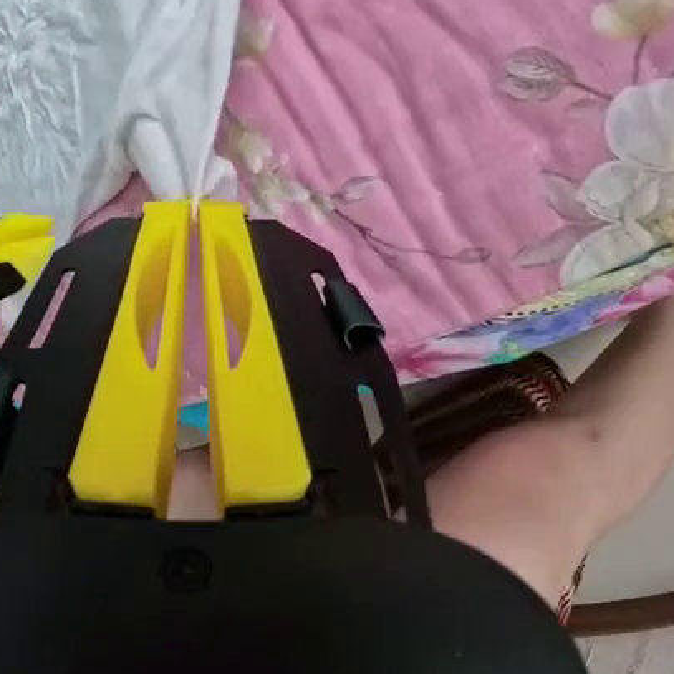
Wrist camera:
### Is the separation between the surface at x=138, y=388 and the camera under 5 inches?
Yes.

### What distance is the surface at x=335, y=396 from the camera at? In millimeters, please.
The camera is 80 millimeters from the surface at x=335, y=396.

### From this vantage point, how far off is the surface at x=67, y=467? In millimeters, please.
Maybe 60 millimeters.

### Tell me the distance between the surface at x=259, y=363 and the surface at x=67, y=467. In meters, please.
Roughly 0.036 meters.

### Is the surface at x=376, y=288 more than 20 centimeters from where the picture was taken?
Yes.

